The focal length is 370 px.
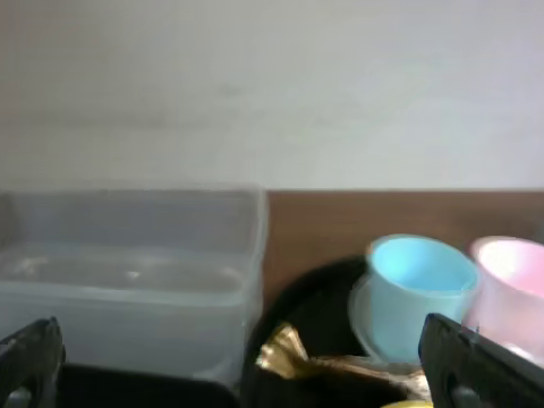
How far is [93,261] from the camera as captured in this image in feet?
1.418

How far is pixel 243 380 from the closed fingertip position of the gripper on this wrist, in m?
0.213

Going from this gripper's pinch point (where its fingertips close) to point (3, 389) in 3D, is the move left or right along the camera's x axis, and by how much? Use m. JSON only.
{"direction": "left", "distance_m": 0.045}

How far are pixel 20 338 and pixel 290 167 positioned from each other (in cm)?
56.6

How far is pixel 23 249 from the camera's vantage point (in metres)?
0.438

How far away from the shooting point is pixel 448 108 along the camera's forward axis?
0.588 m

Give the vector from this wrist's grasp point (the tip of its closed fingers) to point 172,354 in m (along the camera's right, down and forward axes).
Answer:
(-0.067, 0.079, 0.177)

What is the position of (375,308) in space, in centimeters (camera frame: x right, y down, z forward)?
(8.5, 8.6, 30.9)

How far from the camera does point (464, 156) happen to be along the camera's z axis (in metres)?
0.626

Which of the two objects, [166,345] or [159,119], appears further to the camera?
[159,119]

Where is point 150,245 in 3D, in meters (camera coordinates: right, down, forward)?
(-0.151, 0.051, 0.445)

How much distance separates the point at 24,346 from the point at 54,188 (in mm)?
394

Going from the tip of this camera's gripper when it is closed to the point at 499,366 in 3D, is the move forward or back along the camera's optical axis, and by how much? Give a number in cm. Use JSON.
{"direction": "back", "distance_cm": 2.5}

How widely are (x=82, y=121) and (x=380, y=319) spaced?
53.3 centimetres

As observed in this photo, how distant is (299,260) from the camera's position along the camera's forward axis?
17.98 inches

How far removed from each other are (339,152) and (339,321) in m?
0.327

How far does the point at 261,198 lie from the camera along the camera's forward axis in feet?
1.192

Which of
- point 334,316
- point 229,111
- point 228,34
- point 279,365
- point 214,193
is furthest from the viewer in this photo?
point 229,111

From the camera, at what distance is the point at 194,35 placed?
20.68 inches

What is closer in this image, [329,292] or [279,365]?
[279,365]

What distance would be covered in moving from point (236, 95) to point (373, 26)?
8.63 inches

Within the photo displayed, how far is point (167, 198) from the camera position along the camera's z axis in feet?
1.323

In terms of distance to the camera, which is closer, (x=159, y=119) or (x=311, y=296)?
(x=311, y=296)

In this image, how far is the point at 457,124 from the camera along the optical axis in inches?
23.60

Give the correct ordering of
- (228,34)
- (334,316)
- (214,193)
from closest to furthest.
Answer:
(334,316)
(214,193)
(228,34)

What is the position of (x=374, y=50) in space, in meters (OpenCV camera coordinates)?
(0.148, -0.223, 0.546)

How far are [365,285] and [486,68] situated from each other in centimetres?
39.9
